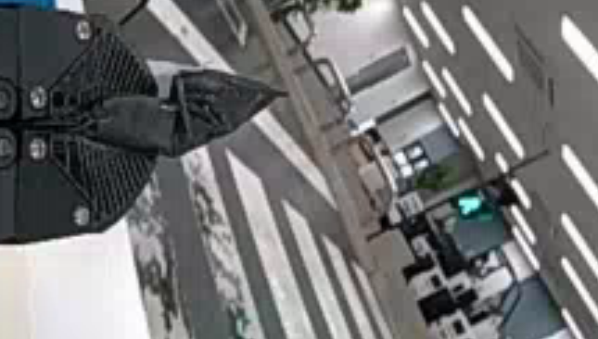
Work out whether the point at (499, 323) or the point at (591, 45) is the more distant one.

That would be the point at (499, 323).

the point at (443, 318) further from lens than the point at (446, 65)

yes

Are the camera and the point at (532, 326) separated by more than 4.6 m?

yes

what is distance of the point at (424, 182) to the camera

Roughly 7.24 m from the viewpoint.

